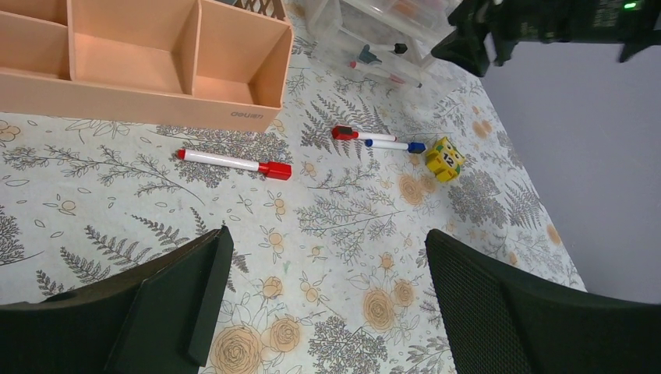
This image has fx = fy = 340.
<question>After an up-down flip of the picture, where would the red marker near 276,171 sit relative to the blue-capped marker near 414,147: right or left?</question>
<answer>Left</answer>
<question>In standard image pixel coordinates, would the check x(the red marker near 276,171) < x(the blue-capped marker near 414,147) pass?</question>
<answer>Yes</answer>
